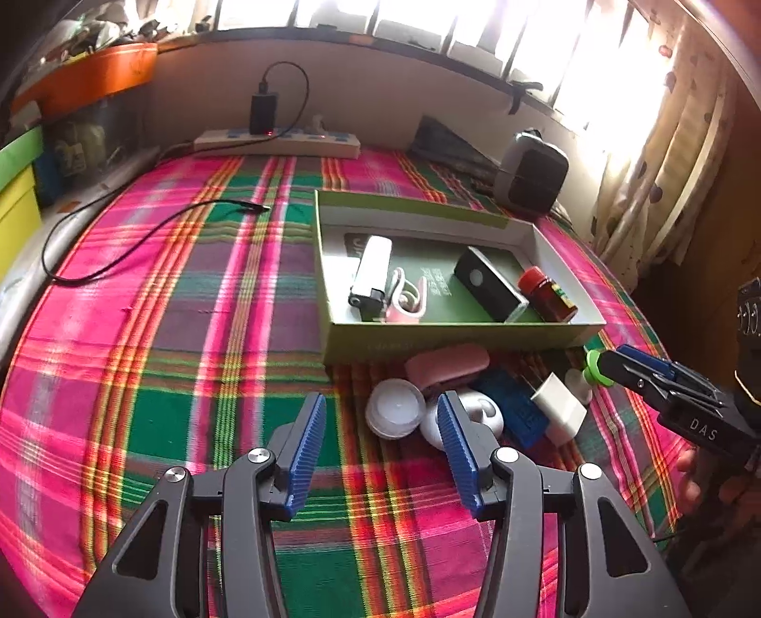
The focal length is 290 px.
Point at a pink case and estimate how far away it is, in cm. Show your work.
Pixel: (447, 364)
Opposite edges: (442, 347), (452, 381)
Span in the image = √((452 − 442)² + (381 − 347)²) = 35 px
True span ≈ 1.9 cm
Distance = focal length × true span ÷ span in the image = 290 × 1.9 ÷ 35 = 15.7 cm
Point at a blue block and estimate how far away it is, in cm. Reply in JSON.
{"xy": [514, 404], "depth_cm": 15.4}
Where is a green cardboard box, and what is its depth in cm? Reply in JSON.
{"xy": [447, 340], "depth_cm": 15.9}
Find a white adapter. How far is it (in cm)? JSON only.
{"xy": [559, 409], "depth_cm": 15.2}
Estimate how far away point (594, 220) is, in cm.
51.4
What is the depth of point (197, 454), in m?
0.109
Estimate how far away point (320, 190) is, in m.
0.222
